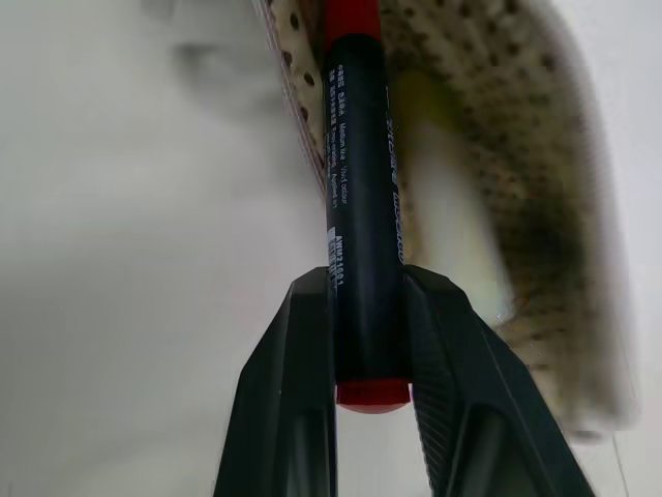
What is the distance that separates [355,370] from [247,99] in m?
0.12

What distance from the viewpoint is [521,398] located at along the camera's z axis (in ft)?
0.20

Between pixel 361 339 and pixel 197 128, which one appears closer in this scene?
pixel 361 339

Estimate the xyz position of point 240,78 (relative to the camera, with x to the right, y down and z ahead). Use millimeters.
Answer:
(-34, -68, 162)

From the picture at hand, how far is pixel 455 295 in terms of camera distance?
0.259 feet

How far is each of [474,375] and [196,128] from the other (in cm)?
13.4

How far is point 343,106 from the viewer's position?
10.7 centimetres

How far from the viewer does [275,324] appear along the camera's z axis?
0.07m

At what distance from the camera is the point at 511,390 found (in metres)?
0.06

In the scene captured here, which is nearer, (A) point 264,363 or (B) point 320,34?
(A) point 264,363

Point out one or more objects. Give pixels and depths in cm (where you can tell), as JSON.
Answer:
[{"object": "highlighter", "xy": [447, 197]}, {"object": "red marker", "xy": [364, 197], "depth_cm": 10.0}]

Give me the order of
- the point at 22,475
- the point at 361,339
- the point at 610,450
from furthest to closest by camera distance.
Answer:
1. the point at 610,450
2. the point at 22,475
3. the point at 361,339

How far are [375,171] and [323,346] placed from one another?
52 mm

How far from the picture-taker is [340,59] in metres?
0.11

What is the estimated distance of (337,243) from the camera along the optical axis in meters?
0.10

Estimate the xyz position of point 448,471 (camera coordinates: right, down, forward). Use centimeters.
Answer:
(1.9, 3.5, 6.4)

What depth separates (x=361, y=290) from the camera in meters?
0.09

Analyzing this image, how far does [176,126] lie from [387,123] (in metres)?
0.08
